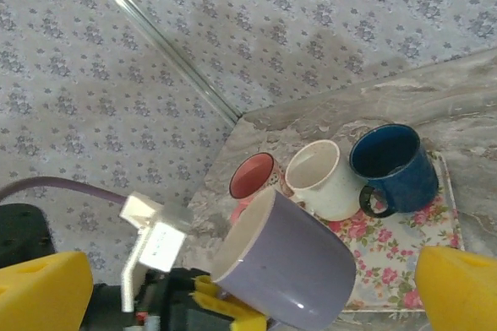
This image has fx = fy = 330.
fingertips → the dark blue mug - 406 mm.
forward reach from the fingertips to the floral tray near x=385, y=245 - 250 mm.
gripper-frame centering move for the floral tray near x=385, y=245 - 172 mm to the right, 226 mm down.
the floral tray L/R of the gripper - Right.
